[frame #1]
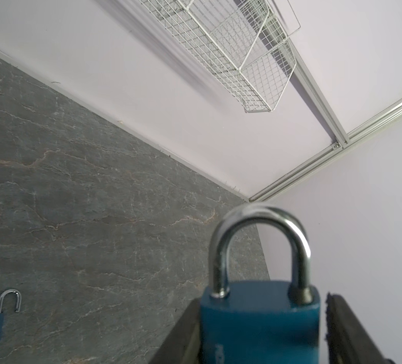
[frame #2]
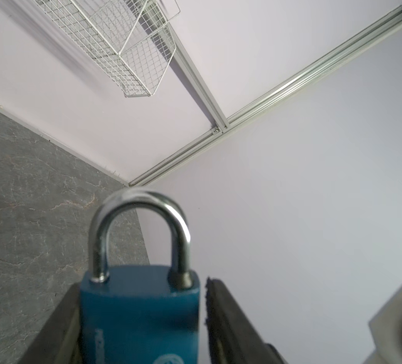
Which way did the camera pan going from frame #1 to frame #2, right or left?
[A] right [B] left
A
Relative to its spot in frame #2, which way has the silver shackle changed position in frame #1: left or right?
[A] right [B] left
A
